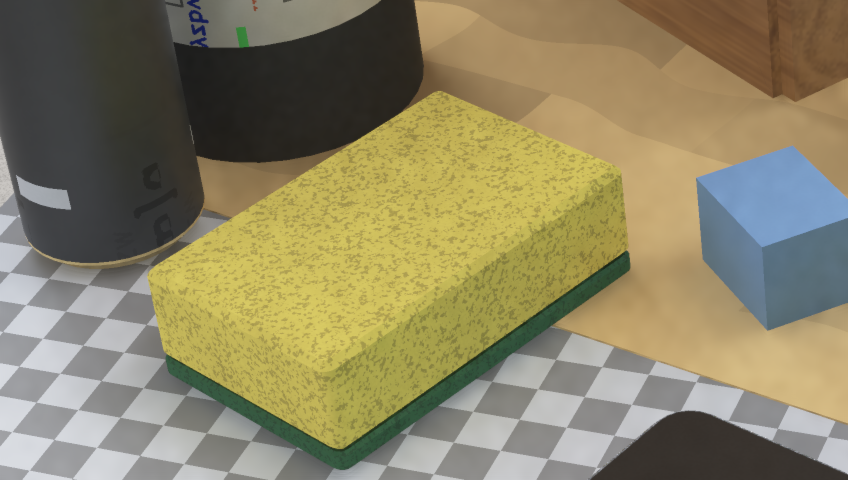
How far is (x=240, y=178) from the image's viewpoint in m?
0.816

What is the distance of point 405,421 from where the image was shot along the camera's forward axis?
2.315 feet

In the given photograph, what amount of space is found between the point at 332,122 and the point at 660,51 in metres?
0.106

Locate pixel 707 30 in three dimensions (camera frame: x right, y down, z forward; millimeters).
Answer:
(86, -63, 834)

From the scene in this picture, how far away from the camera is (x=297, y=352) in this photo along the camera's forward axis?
2.247 feet

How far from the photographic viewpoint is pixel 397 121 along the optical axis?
76.7 centimetres

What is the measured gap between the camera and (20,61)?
0.745 metres

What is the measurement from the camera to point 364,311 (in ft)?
2.278

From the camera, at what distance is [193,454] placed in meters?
0.712

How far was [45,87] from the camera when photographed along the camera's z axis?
2.453 ft

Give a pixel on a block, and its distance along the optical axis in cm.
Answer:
[776,236], 71.1 cm

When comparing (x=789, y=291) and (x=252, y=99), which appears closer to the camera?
(x=789, y=291)

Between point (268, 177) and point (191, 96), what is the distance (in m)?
0.033

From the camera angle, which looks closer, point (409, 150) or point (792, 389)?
point (792, 389)

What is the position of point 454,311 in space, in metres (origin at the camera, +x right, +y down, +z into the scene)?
(0.008, 0.018, 0.705)

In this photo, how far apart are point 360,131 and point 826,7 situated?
142mm

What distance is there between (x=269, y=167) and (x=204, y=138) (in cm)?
2.2
